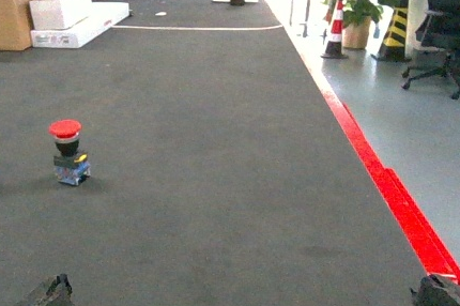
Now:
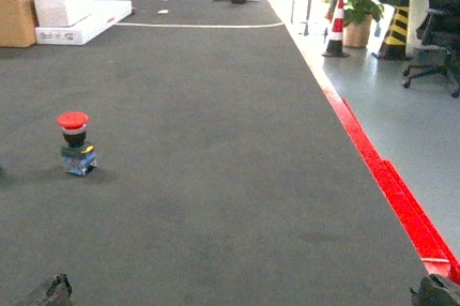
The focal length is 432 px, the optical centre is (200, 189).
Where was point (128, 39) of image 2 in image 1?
[125, 42]
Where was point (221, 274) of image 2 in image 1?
[219, 291]
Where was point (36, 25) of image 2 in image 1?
[32, 28]
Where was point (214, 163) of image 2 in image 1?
[212, 171]
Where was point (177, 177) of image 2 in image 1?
[173, 186]
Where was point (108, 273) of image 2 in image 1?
[101, 290]
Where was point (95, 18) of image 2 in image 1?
[92, 21]
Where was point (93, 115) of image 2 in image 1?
[87, 121]
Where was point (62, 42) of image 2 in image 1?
[58, 45]
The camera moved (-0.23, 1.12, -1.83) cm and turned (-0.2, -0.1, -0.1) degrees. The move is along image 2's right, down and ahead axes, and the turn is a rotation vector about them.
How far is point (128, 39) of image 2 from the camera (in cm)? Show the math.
In image 1: (125, 42)
Lens distortion: small
With the camera's turn undone = (125, 42) rotated by (0.2, 0.1, 0.1) degrees = (126, 40)
Shift in x = 126 - 128 = -2 px, too small to triangulate
Depth by eye ≈ 129.9 cm
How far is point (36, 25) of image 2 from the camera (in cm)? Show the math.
In image 1: (32, 28)
Lens distortion: small
With the camera's turn undone = (32, 28) rotated by (0.2, 0.1, 0.1) degrees = (33, 26)
Shift in x = 33 - 36 = -3 px, too small to triangulate
Depth by eye ≈ 122.7 cm
